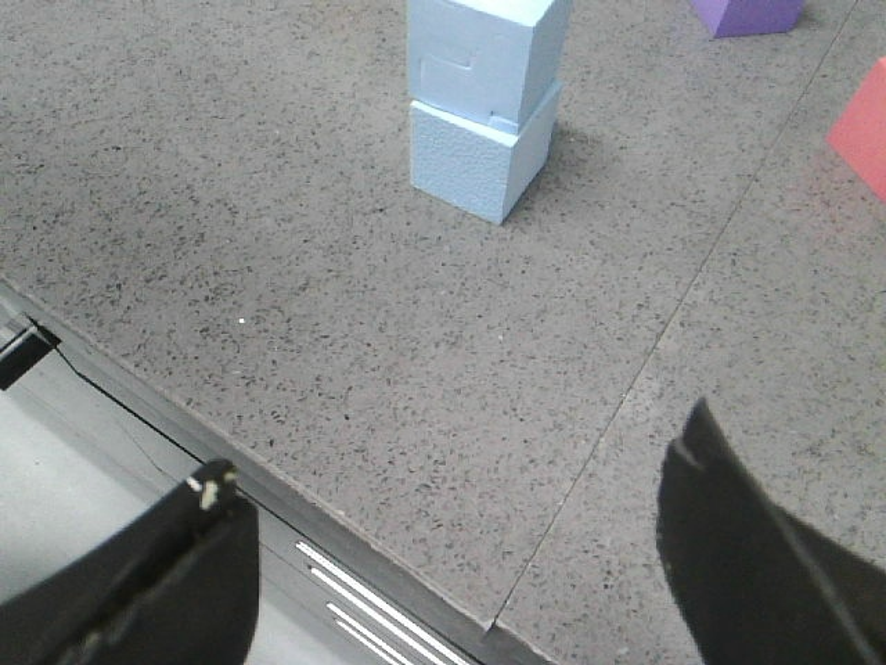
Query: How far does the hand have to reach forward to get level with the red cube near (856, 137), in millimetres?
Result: 327
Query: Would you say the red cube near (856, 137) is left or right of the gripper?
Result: right
